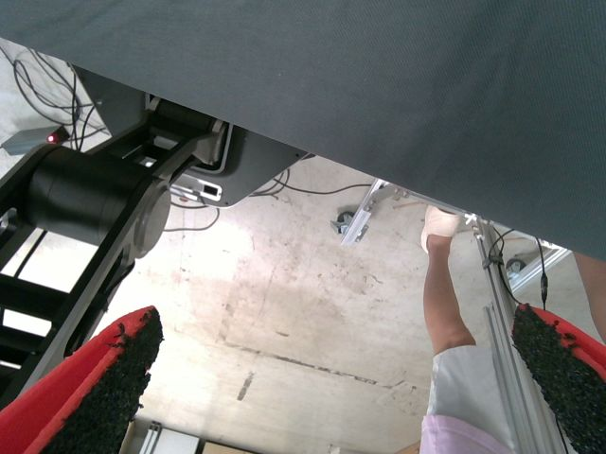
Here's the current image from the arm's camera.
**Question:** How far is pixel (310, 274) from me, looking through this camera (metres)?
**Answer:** Relative to the camera, pixel (310, 274) sits at a depth of 1.678 m.

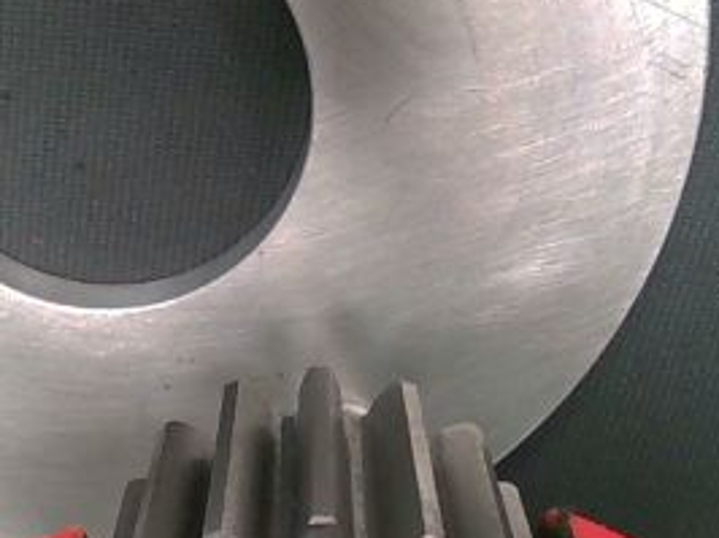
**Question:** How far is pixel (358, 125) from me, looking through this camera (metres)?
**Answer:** Relative to the camera, pixel (358, 125) sits at a depth of 0.114 m.

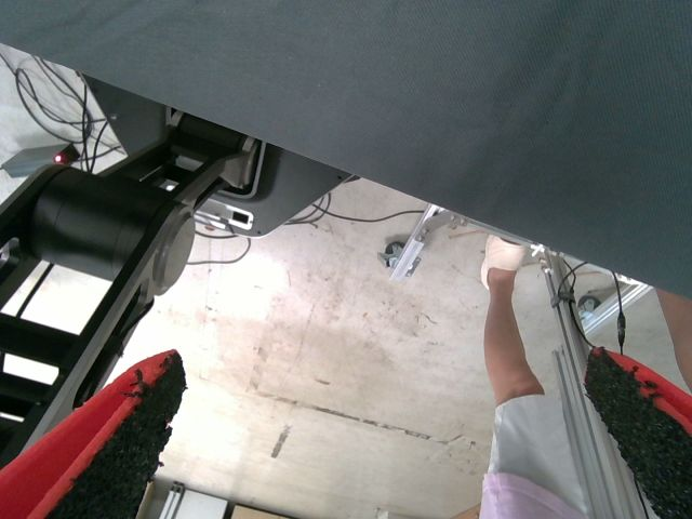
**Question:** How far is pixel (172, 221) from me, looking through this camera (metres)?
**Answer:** Relative to the camera, pixel (172, 221) sits at a depth of 0.488 m.

